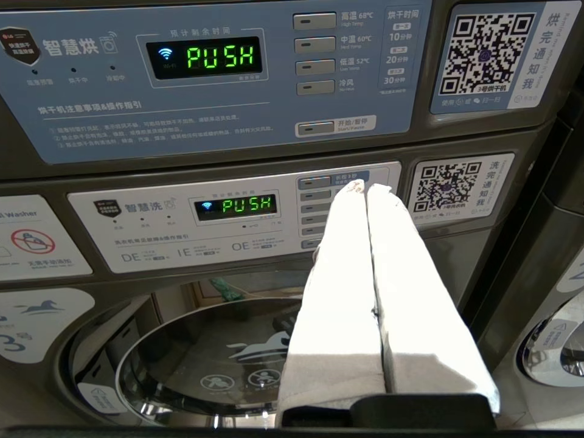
(1) Less than 21 centimetres between the lens and the spot at pixel [342, 53]? True or false?
Solution: false
(2) If I'm looking through this camera, how far away is the spot at pixel [352, 95], in centimeters? Roughly is fine. Number only.
Solution: 30
(3) Out of the spot at pixel [109, 170] and the spot at pixel [137, 59], which is closer in?
Solution: spot at pixel [137, 59]
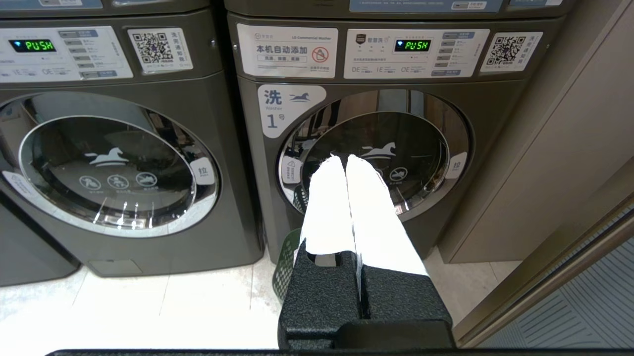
(4) Less than 200 centimetres between the lens and the spot at pixel [51, 337]? True or false?
Solution: true
(5) If I'm looking through this camera, how far away is the spot at pixel [223, 287], in centimeters? Roughly is fine. Number only.
Solution: 127
(6) Out of the spot at pixel [238, 208] and the spot at pixel [45, 107], which is closer in?
Solution: spot at pixel [45, 107]
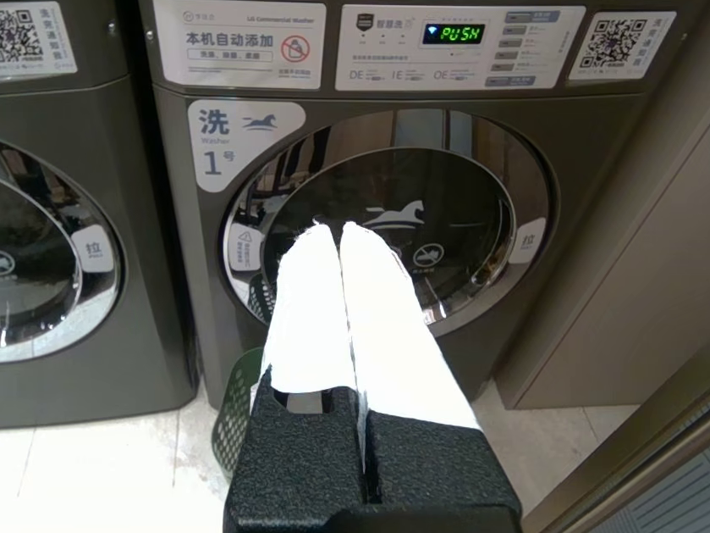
(7) Less than 90 centimetres between the lens and the spot at pixel [72, 379]? True or false?
Solution: false
(8) If I'm looking through this camera, how far away is the spot at pixel [126, 405], in centimeters? Roughly is fine. Number only.
Solution: 122
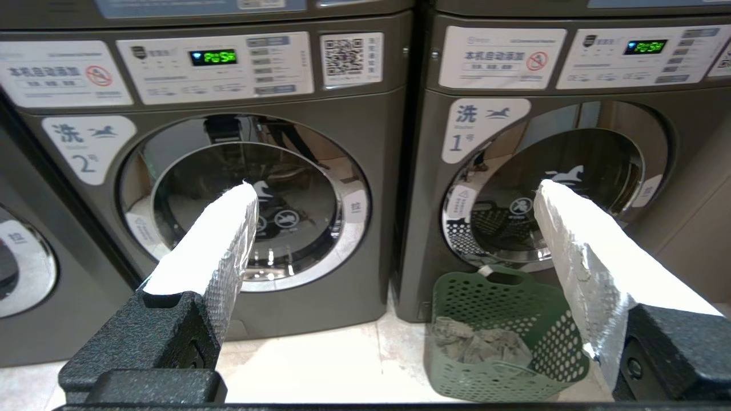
(9) Less than 270 centimetres between the lens and the spot at pixel [412, 388]? True or false?
Solution: true
(10) If I'm looking through this camera, how far away is the spot at pixel [664, 203], in centimeters? Roughly is fine. Number only.
Solution: 100
